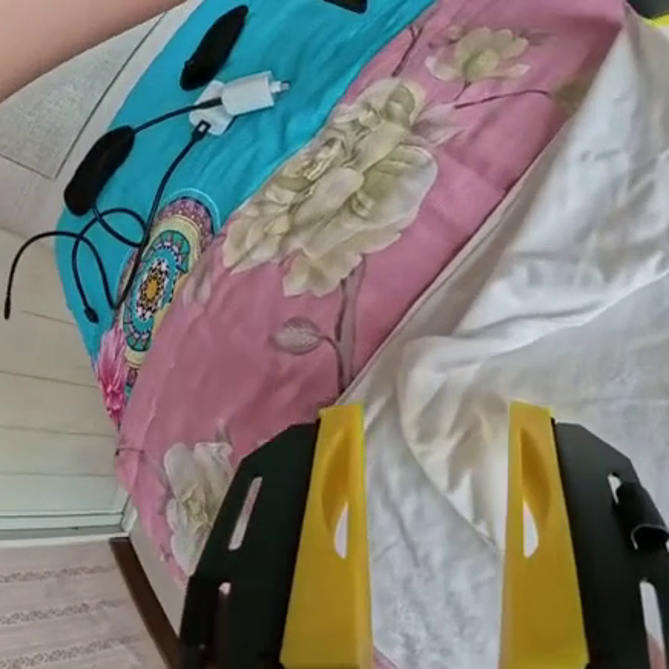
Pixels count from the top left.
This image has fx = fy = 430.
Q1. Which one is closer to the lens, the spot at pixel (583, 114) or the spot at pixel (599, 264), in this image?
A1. The spot at pixel (599, 264)

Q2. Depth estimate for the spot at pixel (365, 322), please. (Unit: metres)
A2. 0.231 metres

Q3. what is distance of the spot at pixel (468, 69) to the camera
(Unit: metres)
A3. 0.256 metres

